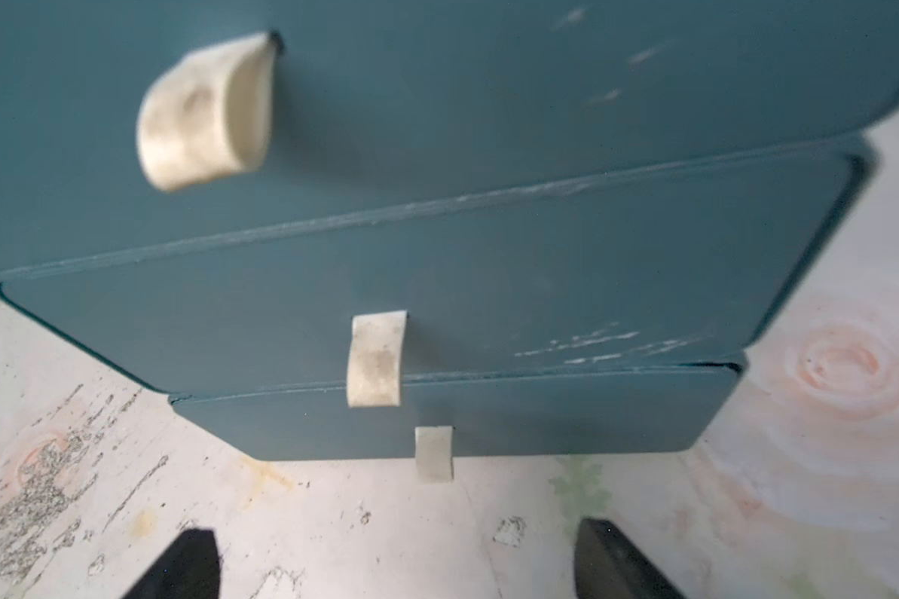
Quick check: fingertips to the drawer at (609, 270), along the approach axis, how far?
That'd be 0.033 m.
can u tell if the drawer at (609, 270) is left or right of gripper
right
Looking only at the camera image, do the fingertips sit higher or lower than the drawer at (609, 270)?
The fingertips are lower in the camera image.
